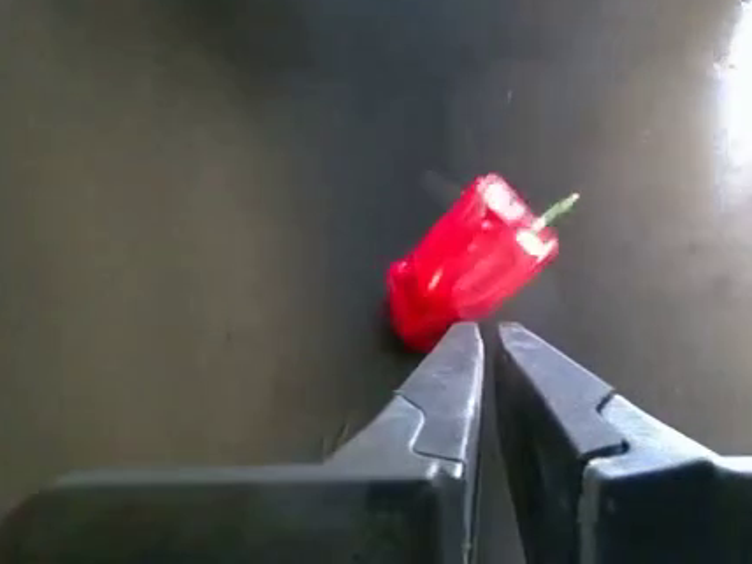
the small red pepper at (473, 262) z-depth (centimetres)	10.9
the small red pepper at (473, 262) offset left or right (centimetres)	0.5 left
